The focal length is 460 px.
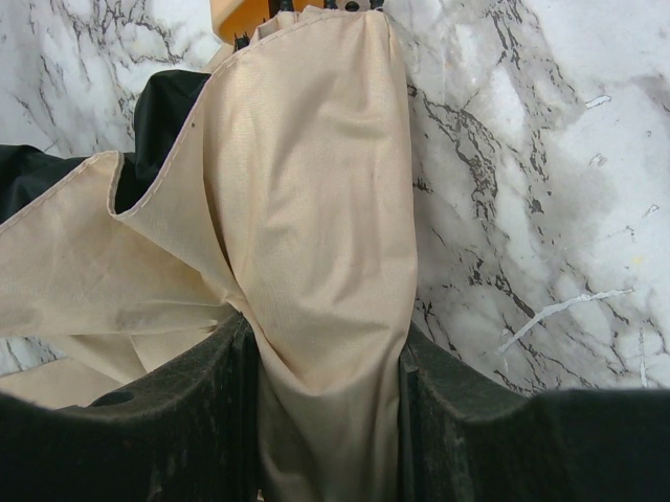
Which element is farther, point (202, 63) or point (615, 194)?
point (202, 63)

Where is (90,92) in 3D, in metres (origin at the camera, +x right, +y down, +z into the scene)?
(-0.101, -0.066, 0.189)

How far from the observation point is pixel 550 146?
0.14 metres

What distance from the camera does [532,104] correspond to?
13.6cm

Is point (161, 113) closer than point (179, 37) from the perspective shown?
Yes

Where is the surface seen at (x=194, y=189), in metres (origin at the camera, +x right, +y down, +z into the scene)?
(-0.033, -0.014, 0.106)

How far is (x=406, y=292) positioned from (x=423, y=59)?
0.271 feet

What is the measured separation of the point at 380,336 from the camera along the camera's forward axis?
102 millimetres

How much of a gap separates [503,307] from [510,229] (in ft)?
0.08

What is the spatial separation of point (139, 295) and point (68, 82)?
12.3cm

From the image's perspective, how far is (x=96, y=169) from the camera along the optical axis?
113 mm

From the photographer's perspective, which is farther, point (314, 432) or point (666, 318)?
point (666, 318)

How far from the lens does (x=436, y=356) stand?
95mm

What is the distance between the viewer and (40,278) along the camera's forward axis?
0.11 meters

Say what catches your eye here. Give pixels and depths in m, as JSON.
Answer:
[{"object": "umbrella", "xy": [316, 230], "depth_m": 0.103}]

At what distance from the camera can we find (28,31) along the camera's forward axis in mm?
197

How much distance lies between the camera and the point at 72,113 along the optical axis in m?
0.19

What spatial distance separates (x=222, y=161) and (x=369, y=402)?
6.5cm
